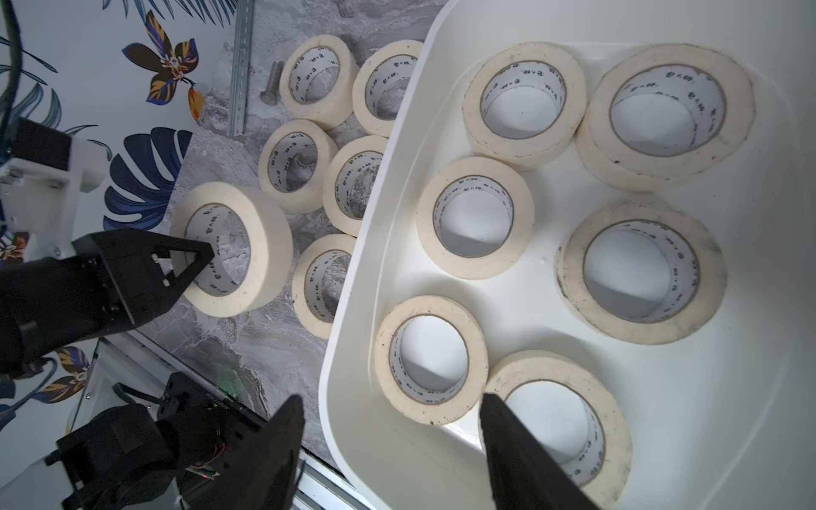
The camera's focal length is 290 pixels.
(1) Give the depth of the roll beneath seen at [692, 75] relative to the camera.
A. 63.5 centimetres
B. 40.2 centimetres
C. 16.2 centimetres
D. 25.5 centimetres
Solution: D. 25.5 centimetres
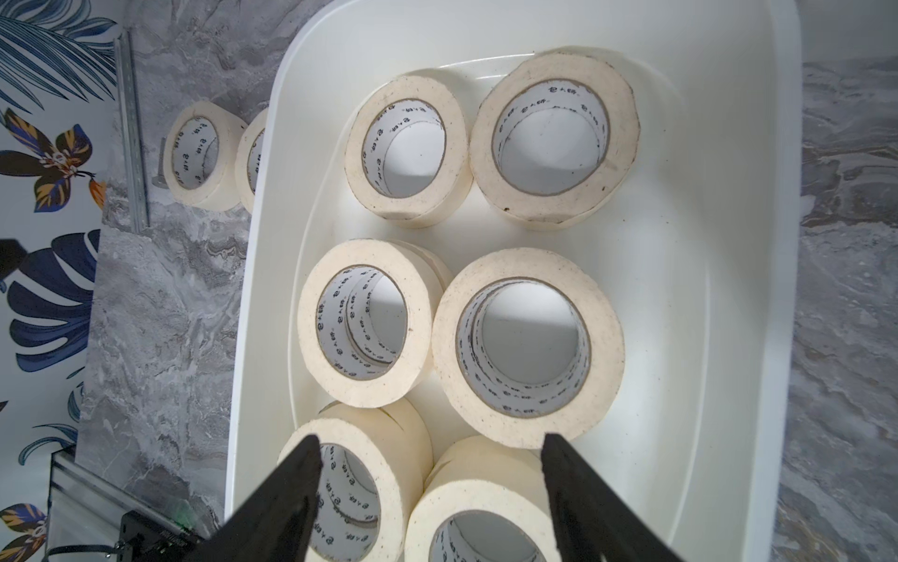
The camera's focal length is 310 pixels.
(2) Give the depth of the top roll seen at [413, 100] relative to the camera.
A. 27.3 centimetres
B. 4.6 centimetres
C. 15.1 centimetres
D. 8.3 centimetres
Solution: A. 27.3 centimetres
